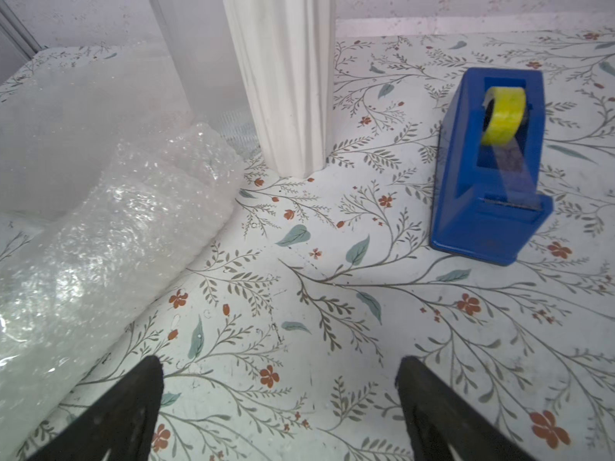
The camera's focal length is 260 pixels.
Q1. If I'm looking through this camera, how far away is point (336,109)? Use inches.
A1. 13.4in

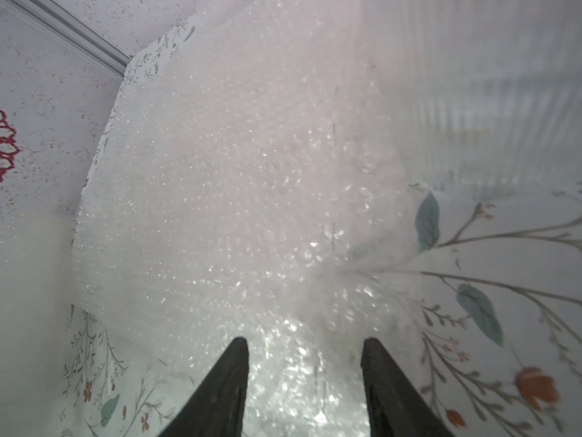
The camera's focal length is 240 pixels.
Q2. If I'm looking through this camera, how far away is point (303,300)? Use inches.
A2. 5.8in

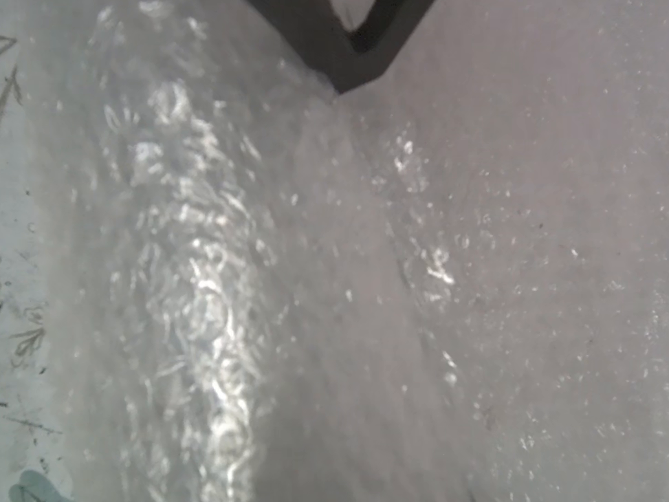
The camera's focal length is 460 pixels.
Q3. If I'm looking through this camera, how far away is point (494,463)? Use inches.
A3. 7.7in

